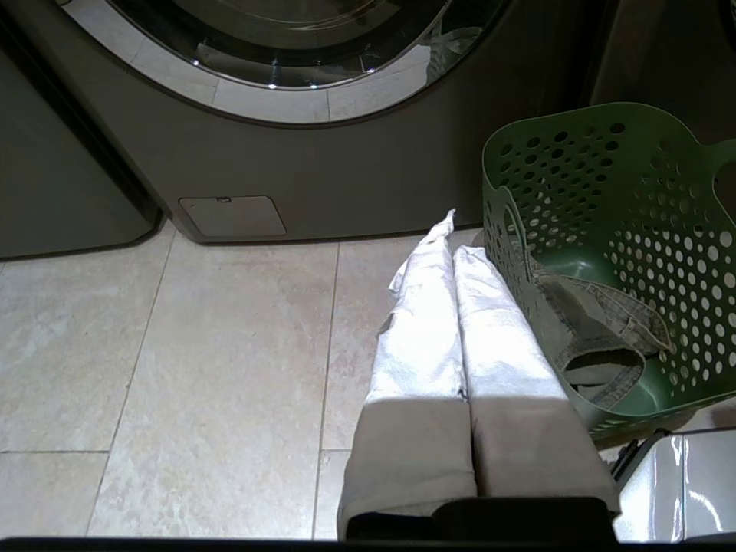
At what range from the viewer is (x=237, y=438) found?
2.564 feet

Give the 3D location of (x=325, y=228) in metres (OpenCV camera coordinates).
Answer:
(-0.075, -0.086, 0.900)

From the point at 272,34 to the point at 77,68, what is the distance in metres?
0.252

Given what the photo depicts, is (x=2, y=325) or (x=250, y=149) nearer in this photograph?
(x=250, y=149)

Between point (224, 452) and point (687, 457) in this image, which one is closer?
point (687, 457)

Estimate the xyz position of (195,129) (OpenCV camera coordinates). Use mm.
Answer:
(-241, -206, 717)

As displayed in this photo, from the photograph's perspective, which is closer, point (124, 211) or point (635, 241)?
point (635, 241)

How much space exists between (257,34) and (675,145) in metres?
0.540

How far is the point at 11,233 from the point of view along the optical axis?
0.935 m

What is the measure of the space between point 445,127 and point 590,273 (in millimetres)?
368

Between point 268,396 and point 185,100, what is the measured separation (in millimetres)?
453

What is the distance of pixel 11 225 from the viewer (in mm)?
919

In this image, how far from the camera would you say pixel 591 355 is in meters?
0.674

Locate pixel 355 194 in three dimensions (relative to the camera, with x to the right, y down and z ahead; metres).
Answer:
(-0.020, -0.136, 0.823)

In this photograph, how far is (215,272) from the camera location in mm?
947

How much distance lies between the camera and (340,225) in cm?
89.1

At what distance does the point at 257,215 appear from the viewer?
0.874 metres

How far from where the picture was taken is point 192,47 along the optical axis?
61.3cm

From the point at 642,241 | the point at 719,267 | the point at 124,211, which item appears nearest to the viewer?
the point at 719,267

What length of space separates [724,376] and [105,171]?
0.959m

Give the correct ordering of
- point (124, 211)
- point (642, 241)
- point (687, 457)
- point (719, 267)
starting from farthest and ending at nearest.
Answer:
1. point (124, 211)
2. point (642, 241)
3. point (719, 267)
4. point (687, 457)

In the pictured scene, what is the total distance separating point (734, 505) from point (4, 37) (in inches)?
38.31

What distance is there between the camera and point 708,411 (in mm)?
702
